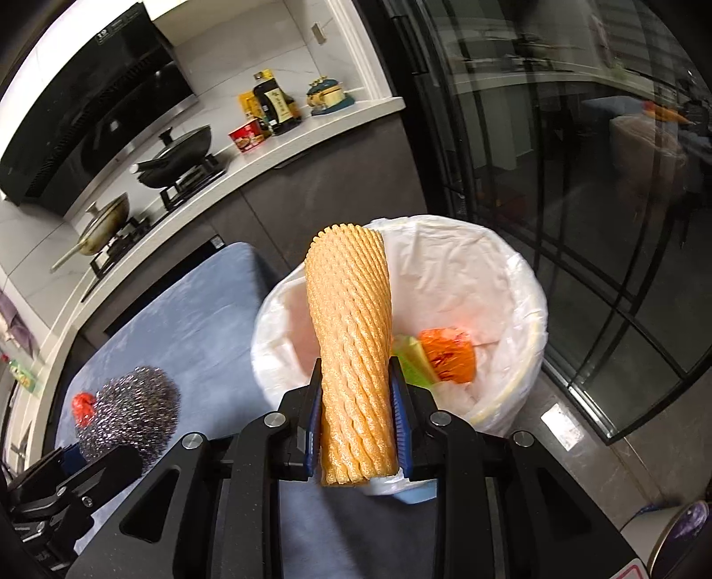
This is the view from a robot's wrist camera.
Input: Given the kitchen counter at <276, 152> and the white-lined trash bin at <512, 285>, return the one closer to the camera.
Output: the white-lined trash bin
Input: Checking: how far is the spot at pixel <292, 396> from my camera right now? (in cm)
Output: 9.2 centimeters
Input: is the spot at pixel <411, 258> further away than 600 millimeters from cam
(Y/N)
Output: N
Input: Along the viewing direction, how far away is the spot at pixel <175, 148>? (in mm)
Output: 623 millimeters
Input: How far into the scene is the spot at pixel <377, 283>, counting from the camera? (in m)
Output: 0.134 meters
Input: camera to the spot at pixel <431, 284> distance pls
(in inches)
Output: 13.9 inches
